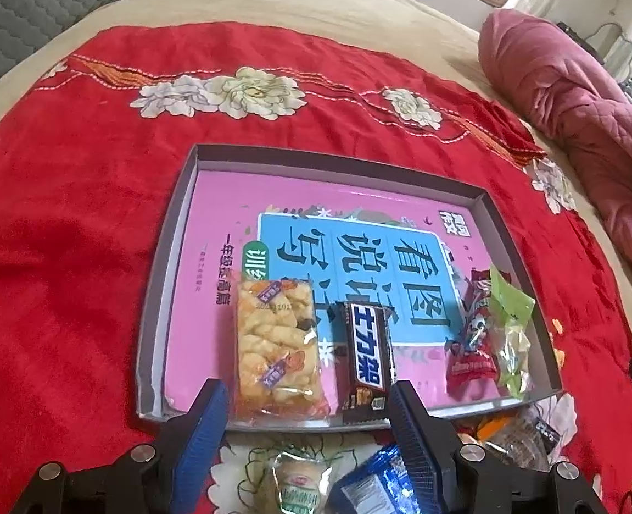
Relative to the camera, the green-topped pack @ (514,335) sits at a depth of 22.2 centimetres.
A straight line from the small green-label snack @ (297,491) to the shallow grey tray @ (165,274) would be 15.6 centimetres long.
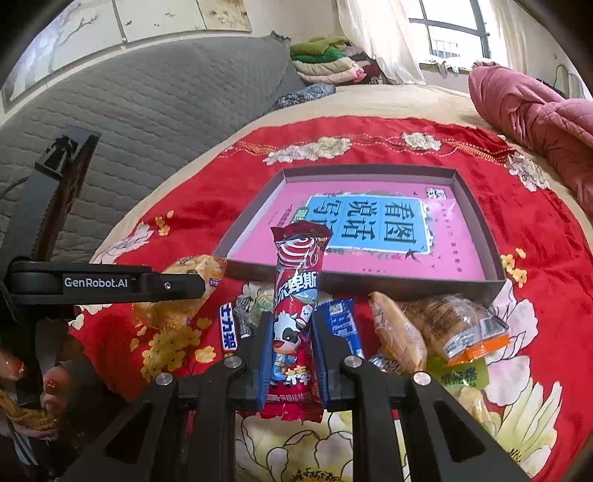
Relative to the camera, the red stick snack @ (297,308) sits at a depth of 11.2 centimetres.
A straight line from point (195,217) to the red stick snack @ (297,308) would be 33.6 centimetres long.
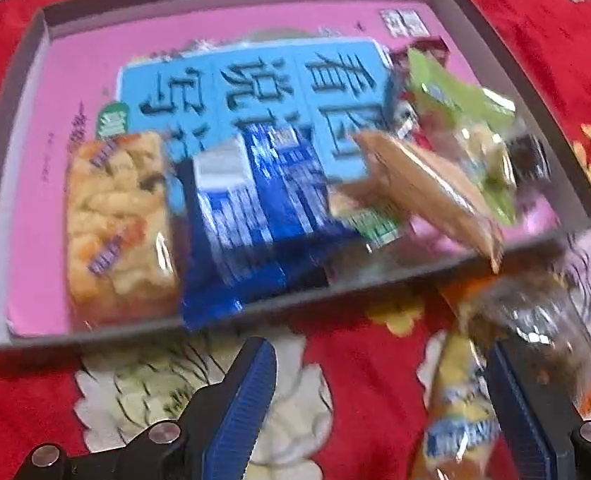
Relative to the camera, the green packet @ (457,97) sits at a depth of 22.0 centimetres.
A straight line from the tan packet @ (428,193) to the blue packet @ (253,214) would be 6.8 centimetres long.
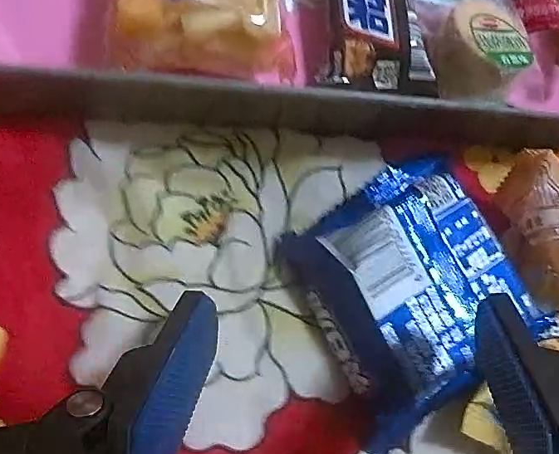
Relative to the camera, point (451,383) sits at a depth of 13.4 centimetres.
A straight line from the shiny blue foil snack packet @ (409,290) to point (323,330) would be 2.8 centimetres long.
